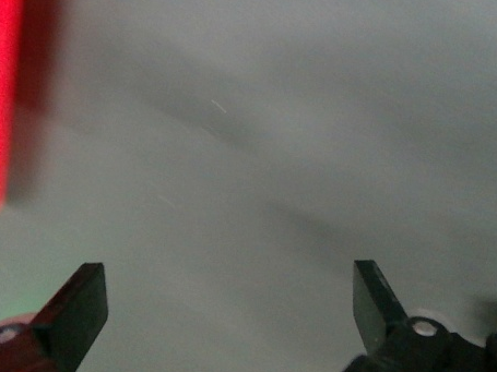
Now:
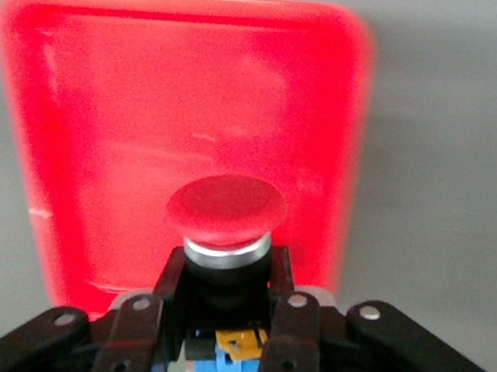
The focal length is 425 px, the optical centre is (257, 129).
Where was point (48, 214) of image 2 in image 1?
out of view
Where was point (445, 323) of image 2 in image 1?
[175, 261]
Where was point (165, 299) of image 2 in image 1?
on the gripper
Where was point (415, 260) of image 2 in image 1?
[146, 153]
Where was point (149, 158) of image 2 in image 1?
out of view
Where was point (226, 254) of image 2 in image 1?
out of view
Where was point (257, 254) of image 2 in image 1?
moved
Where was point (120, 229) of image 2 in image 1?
out of view
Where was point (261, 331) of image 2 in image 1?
moved
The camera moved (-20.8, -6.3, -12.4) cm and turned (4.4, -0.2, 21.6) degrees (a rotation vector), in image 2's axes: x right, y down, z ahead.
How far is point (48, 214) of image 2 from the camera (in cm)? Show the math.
In image 1: out of view, so can't triangulate
Estimated depth: about 39.0 cm
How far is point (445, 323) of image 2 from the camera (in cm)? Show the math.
In image 1: (175, 261)
Lens distortion: small
With the camera's turn undone = (175, 261) rotated by (-4.4, 0.2, -21.6) degrees = (236, 318)
Disparity in x = 236 - 445 = -209 px
Pixels from centre = 236 - 257 = -21 px
Depth = (focal length * move right - pixels from centre * move ahead) / disparity = (425 * (-20.8) - (-21) * (-12.4)) / (-209) = (-8840 - 260.4) / (-209) = -9100.4 / (-209) = 43.5 cm
